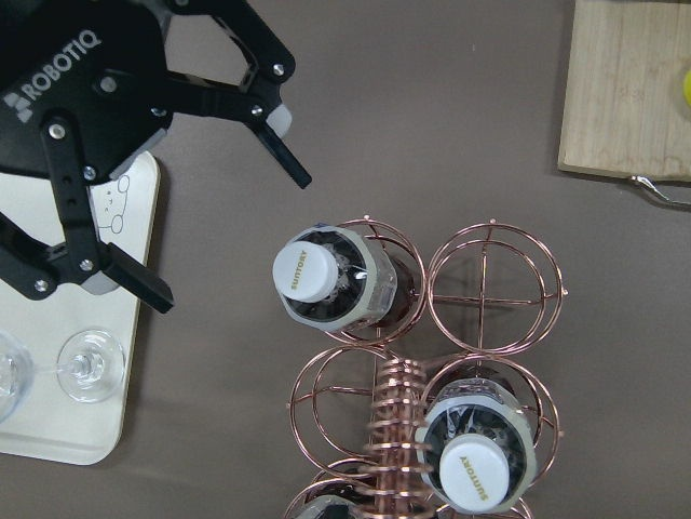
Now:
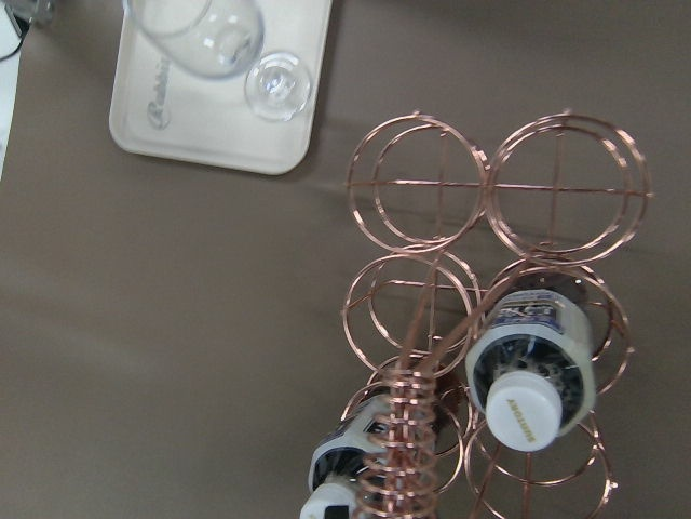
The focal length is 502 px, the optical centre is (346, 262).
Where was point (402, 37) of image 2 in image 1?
[244, 189]
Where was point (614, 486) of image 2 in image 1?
out of view
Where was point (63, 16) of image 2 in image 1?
out of view
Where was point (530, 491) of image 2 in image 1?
out of view
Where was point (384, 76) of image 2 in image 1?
[229, 228]
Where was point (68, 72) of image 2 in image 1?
out of view
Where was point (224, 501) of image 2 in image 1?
out of view
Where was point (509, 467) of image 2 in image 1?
out of view
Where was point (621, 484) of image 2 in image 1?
out of view
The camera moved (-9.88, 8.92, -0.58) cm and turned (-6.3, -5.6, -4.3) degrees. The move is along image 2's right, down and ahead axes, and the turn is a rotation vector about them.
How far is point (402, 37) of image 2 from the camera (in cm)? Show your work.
Same point in image 1: (244, 189)
Lens distortion: small
Without the rotation = (244, 189) rotated by (6.3, 5.6, 4.3) degrees = (300, 127)
Parallax in x = 300 - 402 = -102 px
Pixels from centre = 300 - 346 = -46 px
Depth = (focal length * move right - pixels from centre * move ahead) / parallax = (502 * (-9.88) - (-46) * (-0.58)) / (-102) = (-4959.76 - 26.68) / (-102) = -4986.44 / (-102) = 48.9 cm
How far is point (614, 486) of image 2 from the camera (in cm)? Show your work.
Same point in image 1: out of view, so can't triangulate
Depth ~ 43.4 cm
